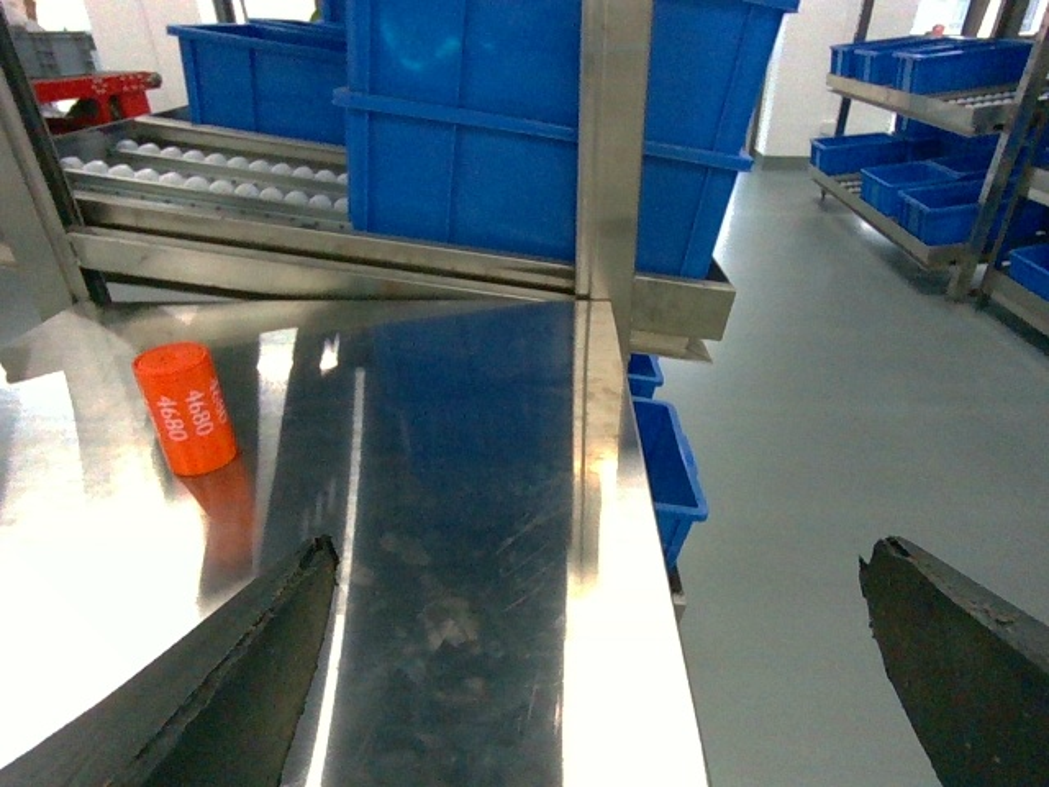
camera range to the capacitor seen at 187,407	435 millimetres
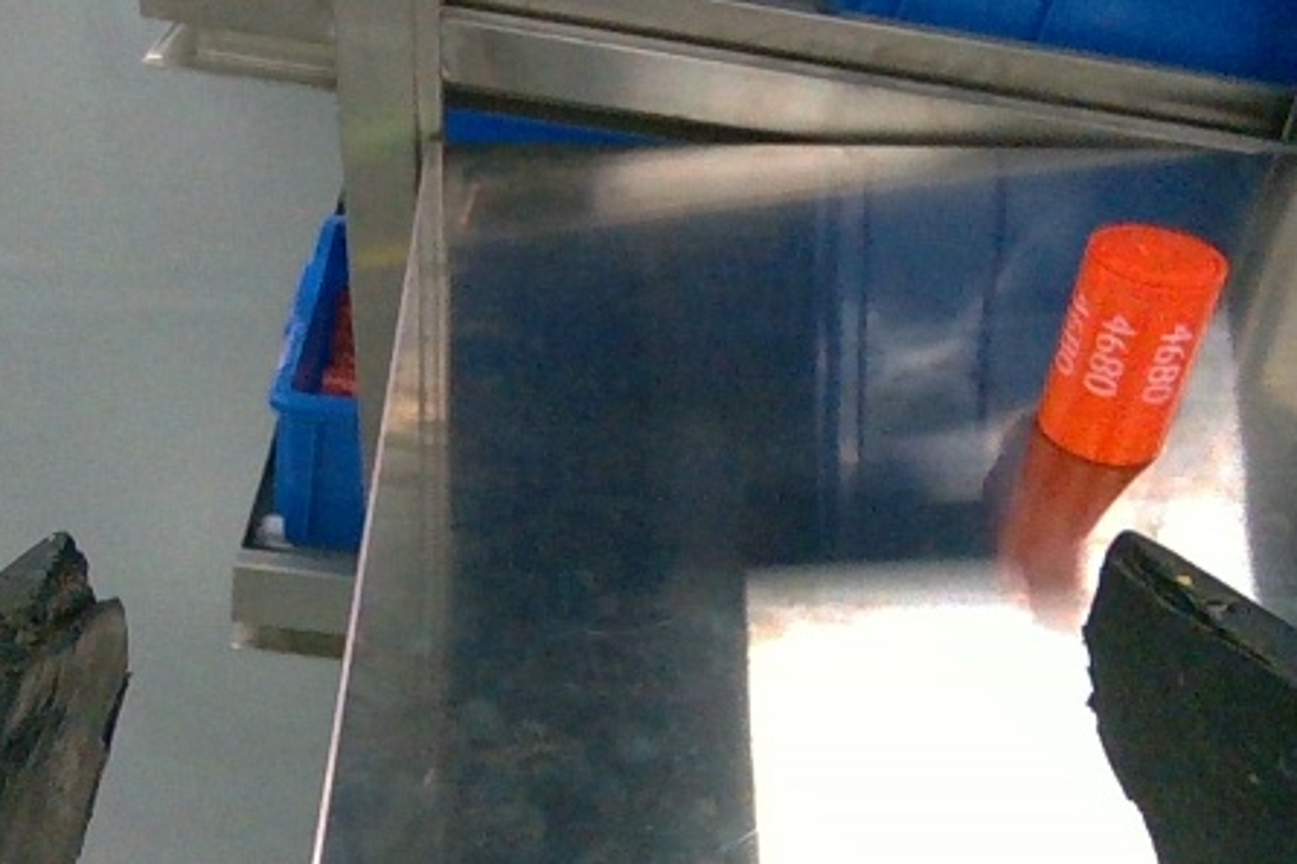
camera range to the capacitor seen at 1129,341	431 millimetres
